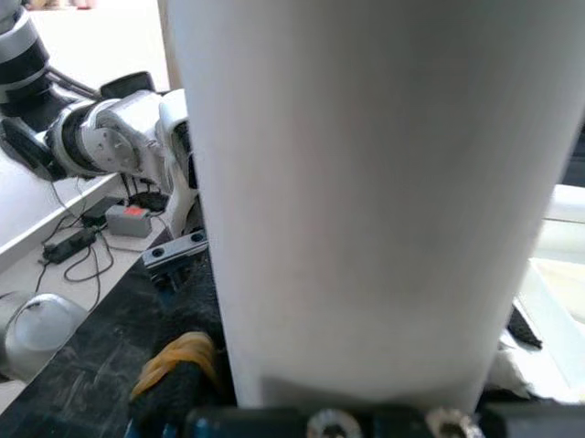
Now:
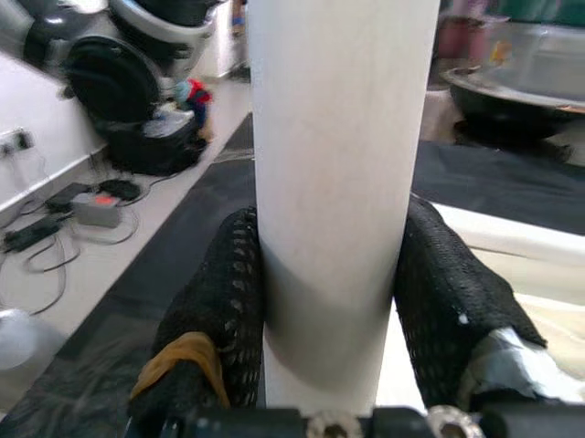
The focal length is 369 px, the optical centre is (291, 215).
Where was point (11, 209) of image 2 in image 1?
[50, 224]
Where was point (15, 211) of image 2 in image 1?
[53, 226]
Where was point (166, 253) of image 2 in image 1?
hidden
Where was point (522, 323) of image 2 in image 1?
on the gripper
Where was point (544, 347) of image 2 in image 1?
on the gripper
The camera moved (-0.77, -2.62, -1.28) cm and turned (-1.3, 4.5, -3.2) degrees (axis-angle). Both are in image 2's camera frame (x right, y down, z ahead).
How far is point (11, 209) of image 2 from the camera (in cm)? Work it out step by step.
Same point in image 1: (50, 224)
Lens distortion: small
Without the rotation = (50, 224) rotated by (1.3, -4.5, 3.2) degrees = (6, 201)
Disparity in y = 201 - 209 = -8 px, too small to triangulate
Estimated depth ≈ 126.5 cm
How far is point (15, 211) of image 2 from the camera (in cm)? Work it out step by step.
Same point in image 1: (53, 226)
Lens distortion: small
Without the rotation = (53, 226) rotated by (1.3, -4.5, 3.2) degrees = (10, 203)
Disparity in y = 203 - 211 = -8 px, too small to triangulate
Estimated depth ≈ 128.1 cm
